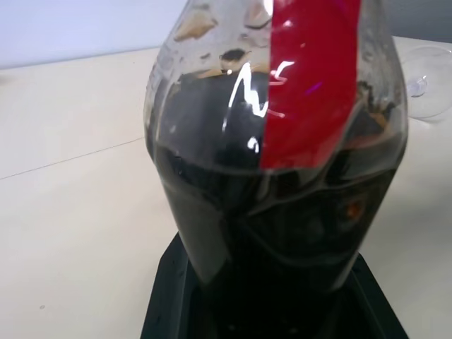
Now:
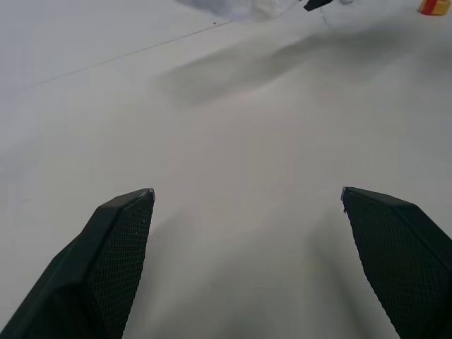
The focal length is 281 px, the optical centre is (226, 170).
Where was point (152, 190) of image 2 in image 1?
on the gripper
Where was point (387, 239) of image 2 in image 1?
on the gripper
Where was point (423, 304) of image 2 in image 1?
on the gripper
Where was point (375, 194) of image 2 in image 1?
on the gripper
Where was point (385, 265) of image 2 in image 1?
on the gripper
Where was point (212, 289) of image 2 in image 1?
out of view
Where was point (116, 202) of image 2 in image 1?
on the gripper
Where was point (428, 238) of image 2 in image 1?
on the gripper
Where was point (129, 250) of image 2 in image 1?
on the gripper
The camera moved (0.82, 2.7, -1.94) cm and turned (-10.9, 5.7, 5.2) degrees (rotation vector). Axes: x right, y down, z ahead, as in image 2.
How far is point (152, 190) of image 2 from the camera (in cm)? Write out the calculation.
Same point in image 1: it moves with the camera, so can't triangulate
Estimated depth ≈ 10.2 cm
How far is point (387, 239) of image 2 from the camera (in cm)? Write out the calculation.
Same point in image 1: it moves with the camera, so can't triangulate
Estimated depth ≈ 7.5 cm
